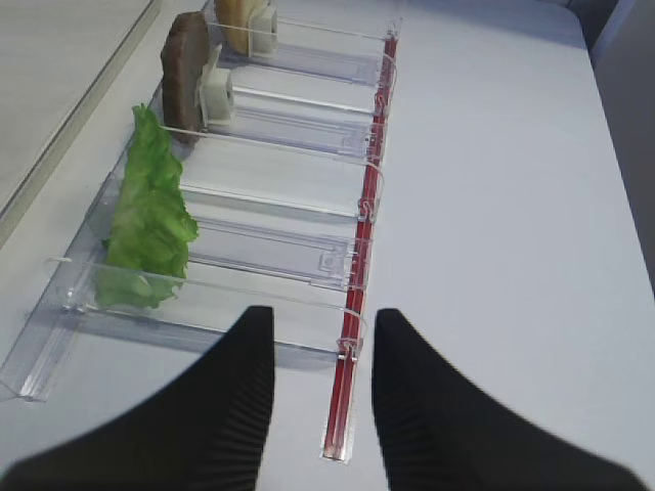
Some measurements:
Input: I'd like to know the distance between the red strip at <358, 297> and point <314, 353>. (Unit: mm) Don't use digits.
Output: Forty-eight millimetres.
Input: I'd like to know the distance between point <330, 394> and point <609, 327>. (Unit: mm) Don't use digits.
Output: One hundred eighty-eight millimetres.
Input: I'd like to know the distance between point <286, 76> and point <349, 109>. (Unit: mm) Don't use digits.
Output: Sixty-nine millimetres.
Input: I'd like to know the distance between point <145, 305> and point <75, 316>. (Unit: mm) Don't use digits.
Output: Forty-three millimetres.
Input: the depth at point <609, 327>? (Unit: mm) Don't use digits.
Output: Three hundred twenty-seven millimetres.
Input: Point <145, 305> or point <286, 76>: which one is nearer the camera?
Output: Point <145, 305>.
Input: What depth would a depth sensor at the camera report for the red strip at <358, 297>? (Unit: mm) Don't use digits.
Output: Three hundred twenty-two millimetres.
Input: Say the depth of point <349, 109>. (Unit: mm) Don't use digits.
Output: Four hundred thirty-one millimetres.
